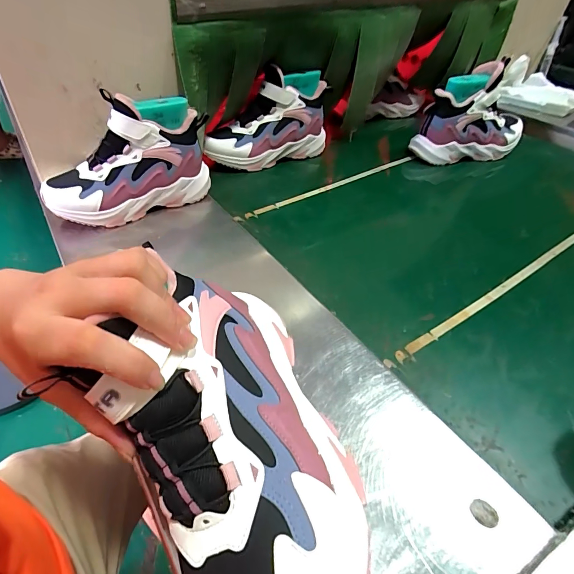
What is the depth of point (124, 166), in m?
0.470
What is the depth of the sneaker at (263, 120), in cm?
68.5
